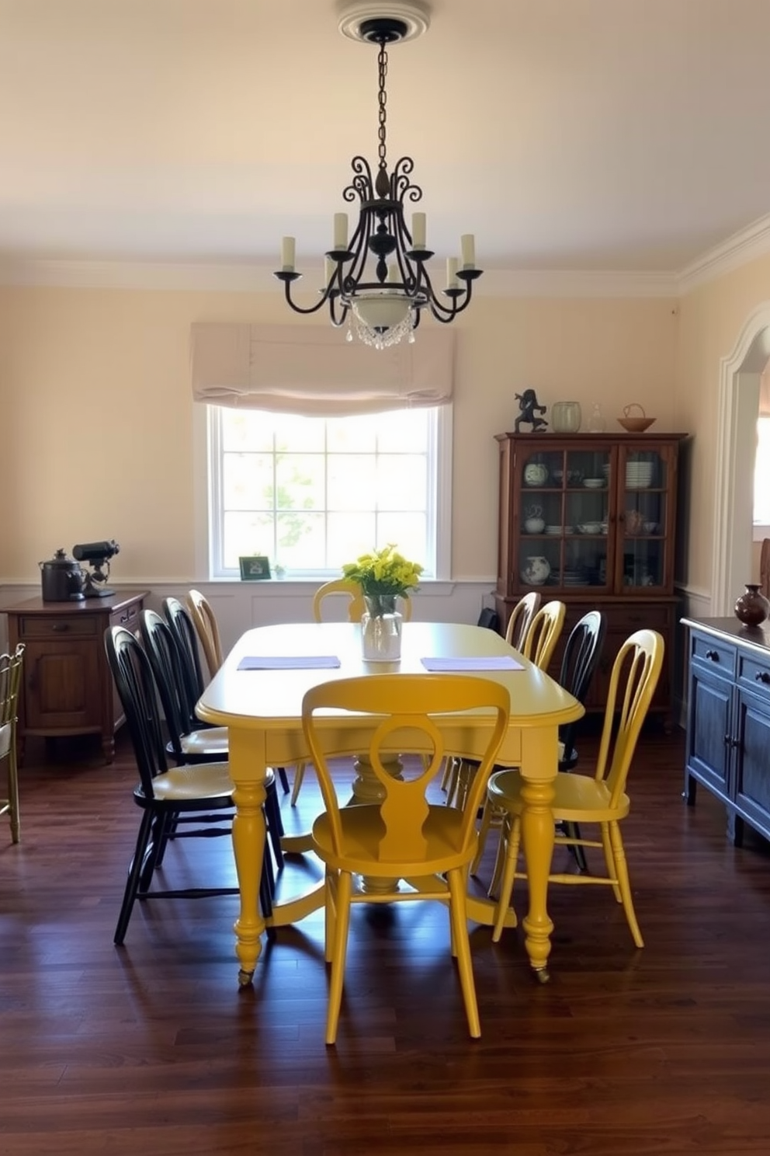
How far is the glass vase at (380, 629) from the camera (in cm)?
295.9
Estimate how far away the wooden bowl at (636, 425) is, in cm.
489.8
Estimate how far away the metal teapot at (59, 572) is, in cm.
448.4
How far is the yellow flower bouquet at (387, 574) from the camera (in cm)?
284.2
